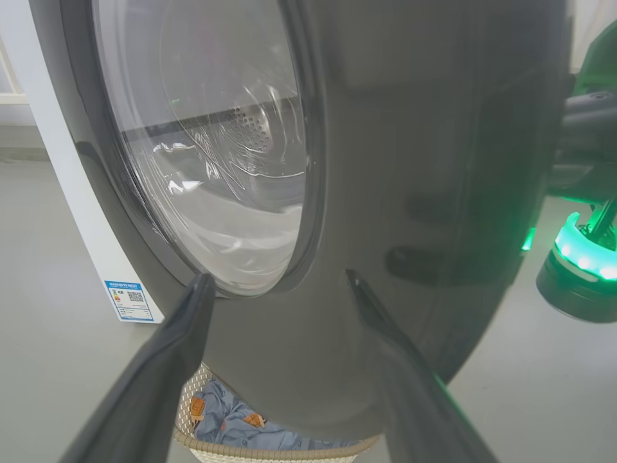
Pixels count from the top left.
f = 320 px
Question: What's the distance from my viewpoint to the blue label seen at (131, 300)?
Answer: The camera is 22.5 inches from the blue label seen at (131, 300).

Question: Is distance camera to point (78, 364) smaller than 10 inches?
Answer: No.

Question: How far off is point (11, 357) from whoever took this picture?
Answer: About 21.4 inches from the camera.

Question: How far off is point (541, 372) from whoever took this picture?
Answer: 24.1 inches or so.

